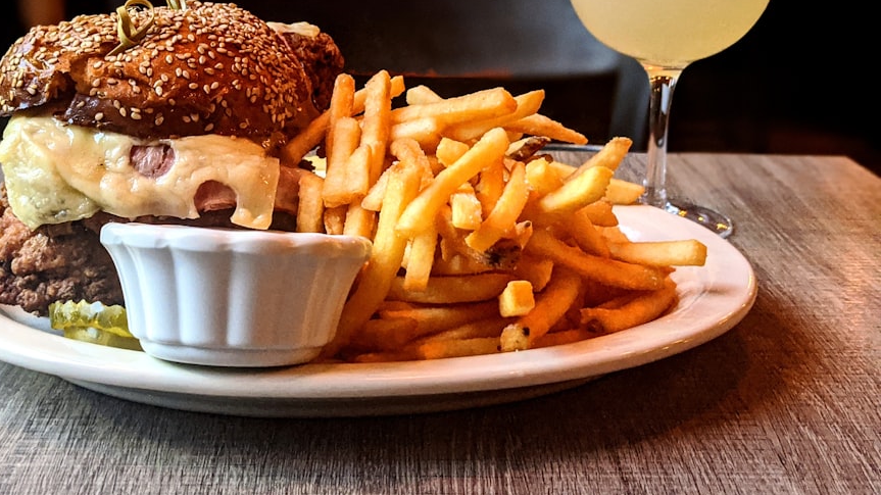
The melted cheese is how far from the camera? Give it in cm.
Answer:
approximately 60 cm
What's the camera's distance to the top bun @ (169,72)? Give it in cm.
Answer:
approximately 61 cm
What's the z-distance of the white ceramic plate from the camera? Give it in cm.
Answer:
approximately 54 cm
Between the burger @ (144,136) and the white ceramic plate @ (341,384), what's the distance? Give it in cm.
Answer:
approximately 13 cm
